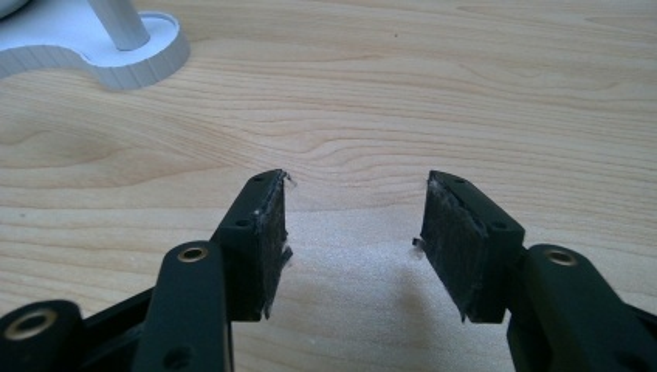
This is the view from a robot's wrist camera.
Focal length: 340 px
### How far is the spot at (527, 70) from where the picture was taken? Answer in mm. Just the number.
182

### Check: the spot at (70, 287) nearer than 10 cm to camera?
no

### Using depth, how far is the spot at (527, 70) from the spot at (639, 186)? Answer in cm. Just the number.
8

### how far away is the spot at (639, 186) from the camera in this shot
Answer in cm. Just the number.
14

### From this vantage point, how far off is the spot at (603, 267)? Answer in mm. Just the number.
119

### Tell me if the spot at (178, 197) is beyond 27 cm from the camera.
no

